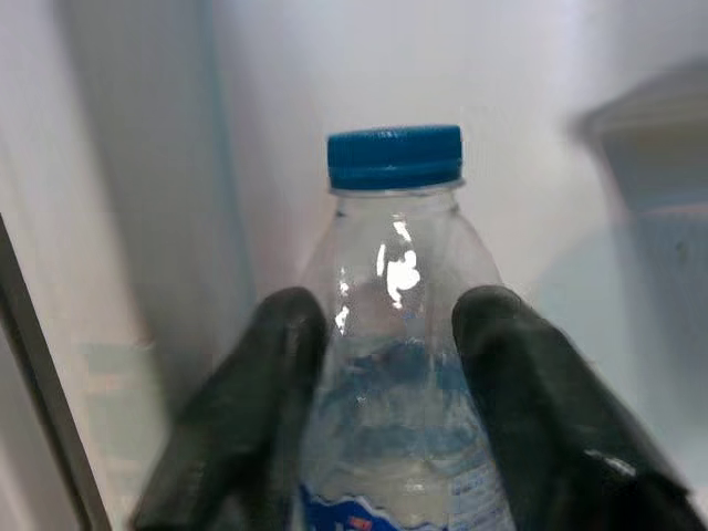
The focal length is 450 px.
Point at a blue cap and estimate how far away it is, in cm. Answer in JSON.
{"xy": [395, 155], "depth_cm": 8.9}
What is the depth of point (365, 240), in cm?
9.9
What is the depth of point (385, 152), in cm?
8.9
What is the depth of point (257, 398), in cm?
6.3
